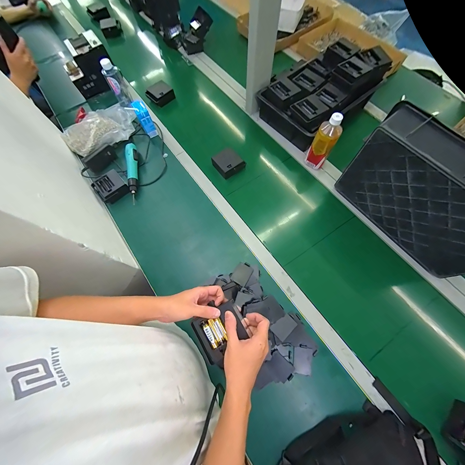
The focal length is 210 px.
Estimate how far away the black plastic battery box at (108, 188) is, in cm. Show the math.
Opposite edges: (98, 195), (122, 178)
True size ≈ 10.0 cm
Size in pixels = √((122 − 98)² + (195 − 178)²) = 29 px
Distance = focal length × true size ÷ size in pixels = 210 × 10.0 ÷ 29 = 72.4 cm
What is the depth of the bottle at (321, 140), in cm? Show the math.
Opposite edges: (340, 112), (309, 167)
True size ≈ 19.7 cm
Size in pixels = √((340 − 309)² + (167 − 112)²) = 63 px
Distance = focal length × true size ÷ size in pixels = 210 × 19.7 ÷ 63 = 65.7 cm
